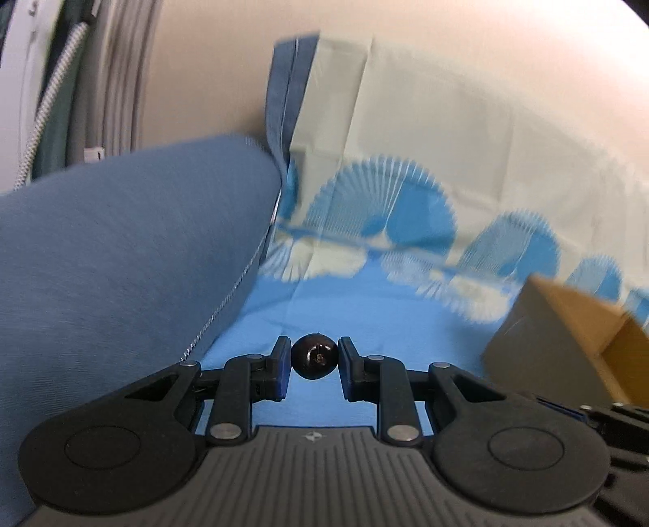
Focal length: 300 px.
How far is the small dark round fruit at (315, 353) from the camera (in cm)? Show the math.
Physical span ≈ 2.2 cm
Opposite edges: (315, 333), (315, 380)
Span in pixels = 380 - 333 = 47 px
Depth = focal length × physical span / span in pixels = 300 × 2.2 / 47 = 14.0 cm
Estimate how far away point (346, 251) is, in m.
0.529
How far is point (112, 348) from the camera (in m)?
0.124
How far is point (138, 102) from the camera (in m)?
0.622
